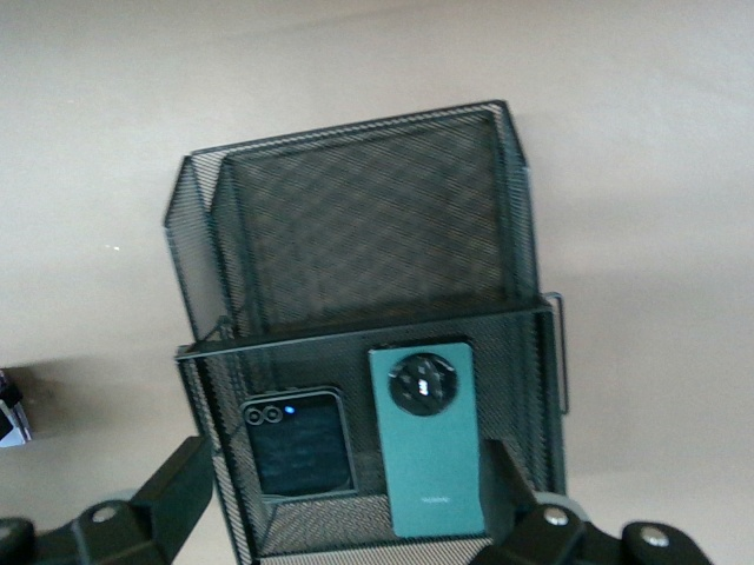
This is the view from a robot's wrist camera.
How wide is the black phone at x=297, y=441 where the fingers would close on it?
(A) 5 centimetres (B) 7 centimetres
(B)
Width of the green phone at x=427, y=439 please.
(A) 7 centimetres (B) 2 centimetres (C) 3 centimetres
(A)
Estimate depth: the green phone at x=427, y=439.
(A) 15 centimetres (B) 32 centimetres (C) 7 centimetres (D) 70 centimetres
(B)
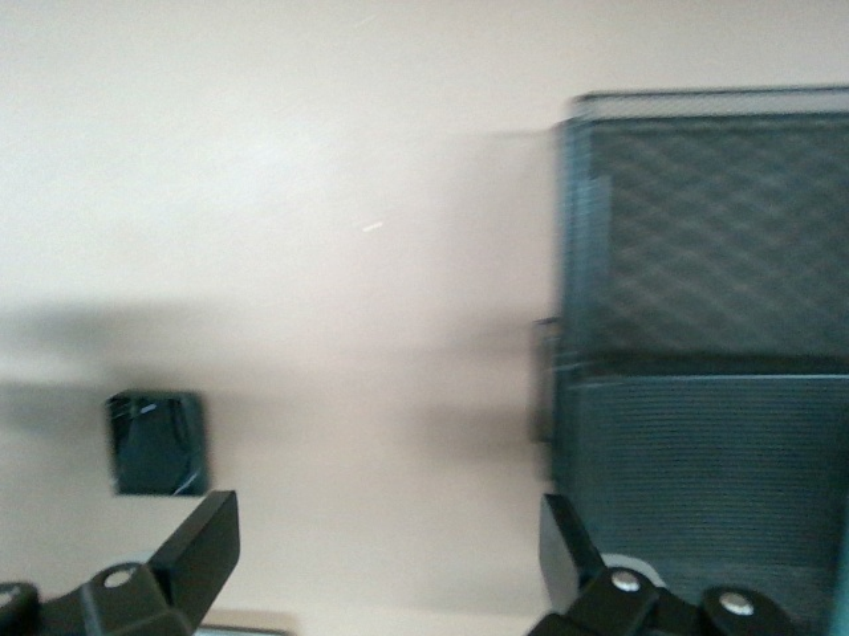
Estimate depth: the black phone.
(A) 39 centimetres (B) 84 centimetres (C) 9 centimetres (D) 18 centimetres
(A)
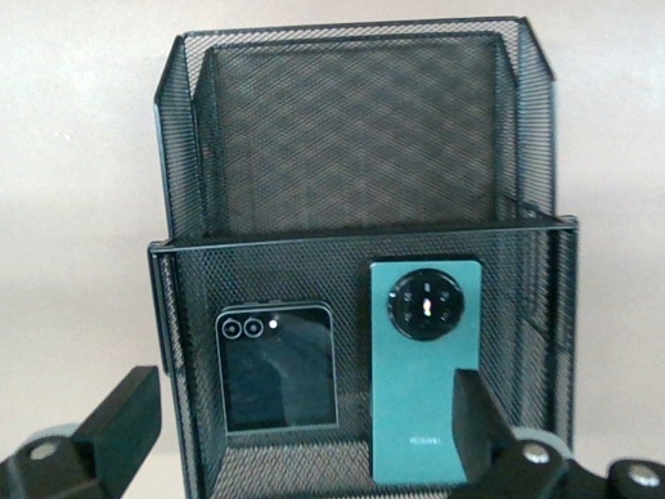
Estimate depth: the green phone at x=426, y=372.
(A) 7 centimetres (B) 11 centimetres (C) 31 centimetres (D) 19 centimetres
(C)
